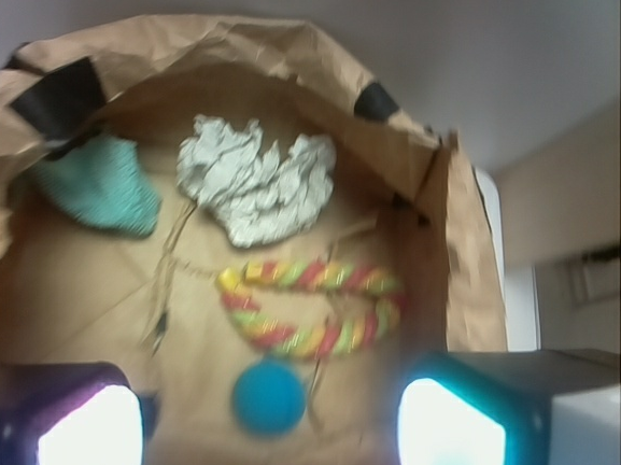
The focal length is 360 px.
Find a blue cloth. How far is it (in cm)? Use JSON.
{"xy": [97, 183], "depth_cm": 19.7}
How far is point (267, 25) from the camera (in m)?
0.16
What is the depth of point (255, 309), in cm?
21.7
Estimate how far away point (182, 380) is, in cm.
20.9
